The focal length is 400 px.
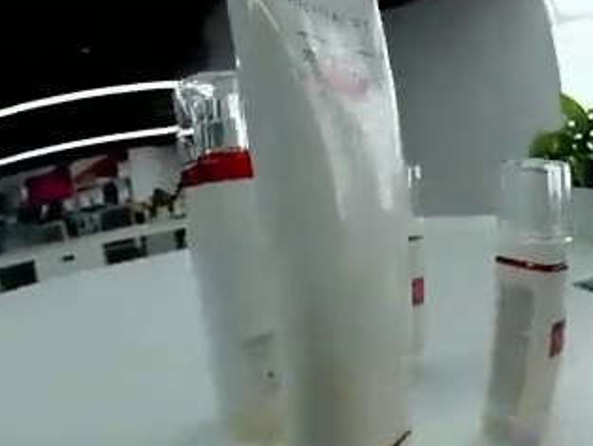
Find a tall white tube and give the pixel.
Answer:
(324, 236)

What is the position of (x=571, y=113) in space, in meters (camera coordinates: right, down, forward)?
(0.719, -0.349, 0.865)

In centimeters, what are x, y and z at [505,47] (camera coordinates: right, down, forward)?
(138.9, -129.9, 229.6)

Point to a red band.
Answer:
(219, 168)

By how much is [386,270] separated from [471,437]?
11.4 cm

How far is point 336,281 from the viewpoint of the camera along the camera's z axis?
87 mm

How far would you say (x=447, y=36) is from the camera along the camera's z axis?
269.7cm

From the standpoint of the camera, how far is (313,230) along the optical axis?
0.086m

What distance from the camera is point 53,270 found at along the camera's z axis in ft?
6.141

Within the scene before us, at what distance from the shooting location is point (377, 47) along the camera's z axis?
0.102 metres

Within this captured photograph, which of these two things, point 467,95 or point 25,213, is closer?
point 467,95

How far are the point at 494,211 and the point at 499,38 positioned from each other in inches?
49.15

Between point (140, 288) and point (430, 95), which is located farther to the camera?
point (430, 95)

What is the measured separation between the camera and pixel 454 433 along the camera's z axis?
0.505 feet

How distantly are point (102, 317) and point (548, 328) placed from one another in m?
0.431

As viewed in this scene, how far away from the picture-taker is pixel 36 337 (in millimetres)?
358

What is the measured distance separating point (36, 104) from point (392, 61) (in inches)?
148.63

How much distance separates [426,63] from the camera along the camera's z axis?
9.556 feet

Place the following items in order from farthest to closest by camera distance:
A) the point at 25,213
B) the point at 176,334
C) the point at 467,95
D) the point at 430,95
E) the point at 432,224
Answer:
the point at 25,213
the point at 430,95
the point at 467,95
the point at 432,224
the point at 176,334
